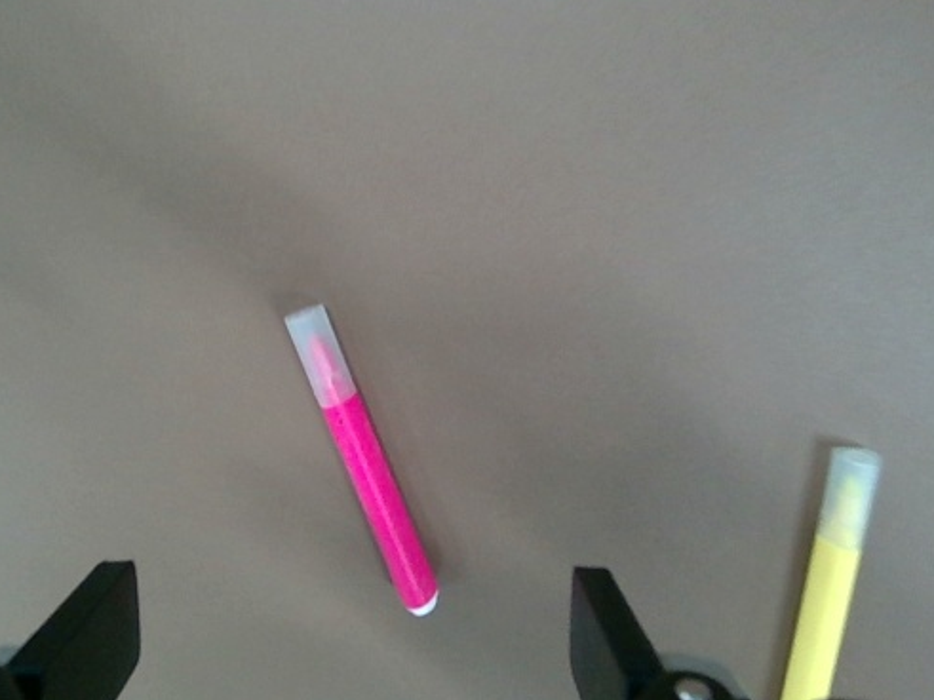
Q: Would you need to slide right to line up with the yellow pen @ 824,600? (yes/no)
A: yes
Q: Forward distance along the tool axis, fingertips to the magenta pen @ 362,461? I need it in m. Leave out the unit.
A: 0.103
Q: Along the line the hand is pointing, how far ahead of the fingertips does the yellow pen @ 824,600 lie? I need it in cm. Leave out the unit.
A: 10.2
